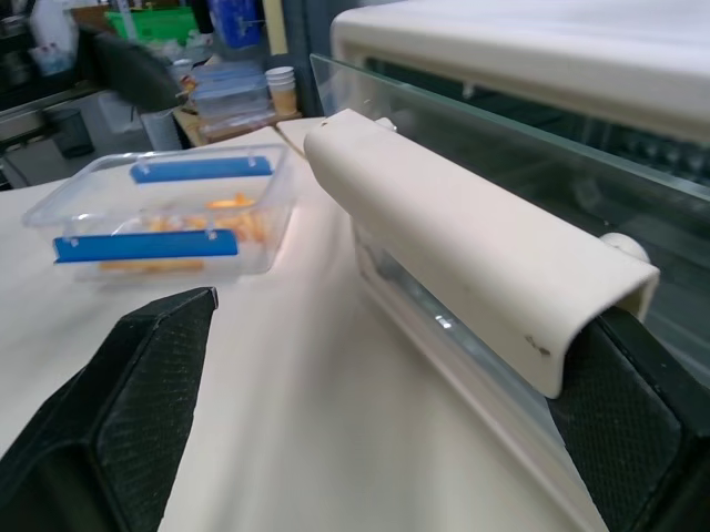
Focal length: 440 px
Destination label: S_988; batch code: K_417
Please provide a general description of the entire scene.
Two black gripper fingers extend over a white surface, with the one on the right close to the white handle of an appliance that has a glass door. A clear plastic container with blue clips, holding orange pieces, rests on the left side of the surface. The blurred background contains stacked containers, cups and other assorted items.
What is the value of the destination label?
The destination label is S_988.
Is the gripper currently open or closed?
The gripper is open.
distance from camera to the food container at <166, 217> (millimeters)?
337 millimetres
how much further is the surface at <419, 354> than the surface at <239, 438> from the cam
[millimeters]
37 millimetres
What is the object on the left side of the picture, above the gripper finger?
It is a clear plastic container with blue clips.
